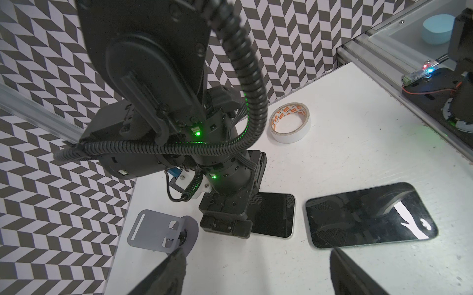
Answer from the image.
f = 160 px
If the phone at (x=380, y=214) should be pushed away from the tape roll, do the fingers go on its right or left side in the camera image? left
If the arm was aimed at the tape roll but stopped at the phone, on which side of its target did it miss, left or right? right
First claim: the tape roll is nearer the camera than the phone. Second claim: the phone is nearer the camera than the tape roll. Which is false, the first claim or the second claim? the first claim
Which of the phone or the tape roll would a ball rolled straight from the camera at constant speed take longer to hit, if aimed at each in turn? the tape roll
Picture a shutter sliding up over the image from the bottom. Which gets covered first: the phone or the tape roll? the phone
